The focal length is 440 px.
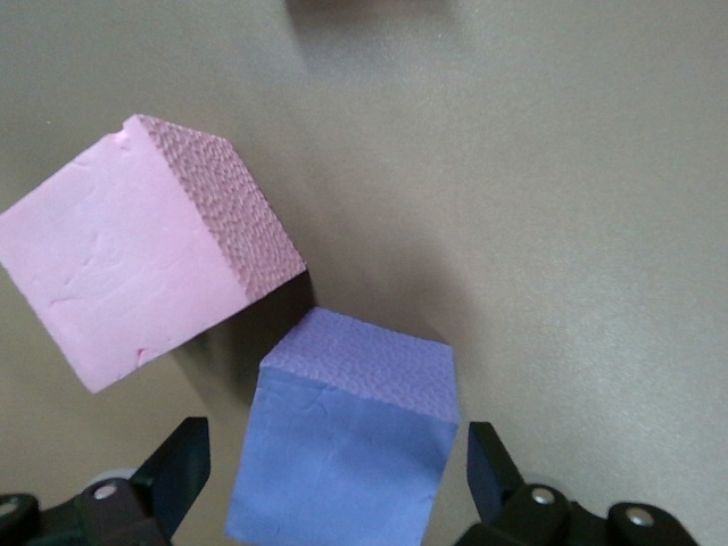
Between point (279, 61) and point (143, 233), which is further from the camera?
point (279, 61)

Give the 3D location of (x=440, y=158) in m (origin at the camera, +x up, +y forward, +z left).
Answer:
(0.045, 0.165, -0.027)

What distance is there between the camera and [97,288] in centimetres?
12.7

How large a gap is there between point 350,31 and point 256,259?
0.301 ft

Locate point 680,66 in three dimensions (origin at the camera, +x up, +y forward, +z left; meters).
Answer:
(0.072, 0.149, -0.106)

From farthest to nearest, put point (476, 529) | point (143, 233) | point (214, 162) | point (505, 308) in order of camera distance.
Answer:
1. point (505, 308)
2. point (214, 162)
3. point (143, 233)
4. point (476, 529)

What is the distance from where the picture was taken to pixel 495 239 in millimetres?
167

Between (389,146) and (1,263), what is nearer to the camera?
(1,263)

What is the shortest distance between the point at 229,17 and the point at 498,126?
0.109 meters

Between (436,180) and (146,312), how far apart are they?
0.109 m

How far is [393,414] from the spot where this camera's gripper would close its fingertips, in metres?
0.050

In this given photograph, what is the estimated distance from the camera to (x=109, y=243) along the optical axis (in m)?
0.124

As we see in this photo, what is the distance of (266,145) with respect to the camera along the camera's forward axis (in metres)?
0.172

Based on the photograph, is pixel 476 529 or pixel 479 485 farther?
pixel 479 485

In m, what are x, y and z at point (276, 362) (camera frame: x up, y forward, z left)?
(-0.024, 0.128, 0.026)

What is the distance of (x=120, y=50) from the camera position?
17.3cm

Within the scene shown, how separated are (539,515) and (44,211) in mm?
152

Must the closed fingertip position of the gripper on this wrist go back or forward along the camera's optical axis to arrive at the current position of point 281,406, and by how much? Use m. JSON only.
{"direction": "back", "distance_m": 0.037}

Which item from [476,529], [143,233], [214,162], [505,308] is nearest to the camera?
[476,529]

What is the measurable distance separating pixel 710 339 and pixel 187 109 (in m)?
0.220

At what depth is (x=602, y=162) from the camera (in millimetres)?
157

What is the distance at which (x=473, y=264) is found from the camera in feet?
0.559

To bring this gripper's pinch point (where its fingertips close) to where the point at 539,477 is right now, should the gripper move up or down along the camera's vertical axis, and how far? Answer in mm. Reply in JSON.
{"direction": "down", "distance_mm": 21}

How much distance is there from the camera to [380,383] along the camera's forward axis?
13.2cm

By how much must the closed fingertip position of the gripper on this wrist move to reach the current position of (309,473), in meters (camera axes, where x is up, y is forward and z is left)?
(0.004, -0.034, 0.007)

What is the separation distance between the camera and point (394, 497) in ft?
0.420

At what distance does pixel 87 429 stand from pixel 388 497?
0.162 meters
